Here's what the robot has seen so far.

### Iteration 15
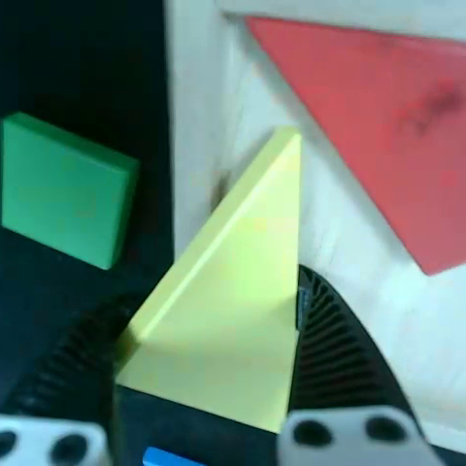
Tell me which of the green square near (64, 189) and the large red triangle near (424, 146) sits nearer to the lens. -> the large red triangle
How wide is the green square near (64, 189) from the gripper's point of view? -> 1.4 inches

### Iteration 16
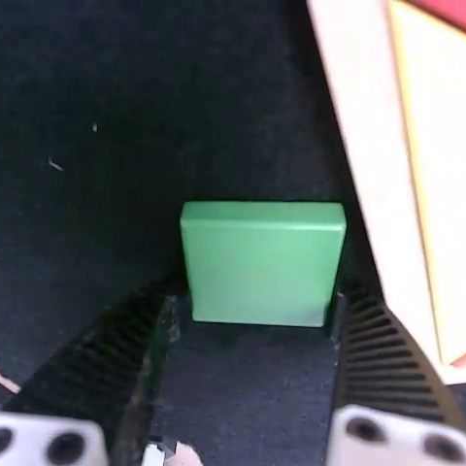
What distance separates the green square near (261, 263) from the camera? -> 4.1 inches
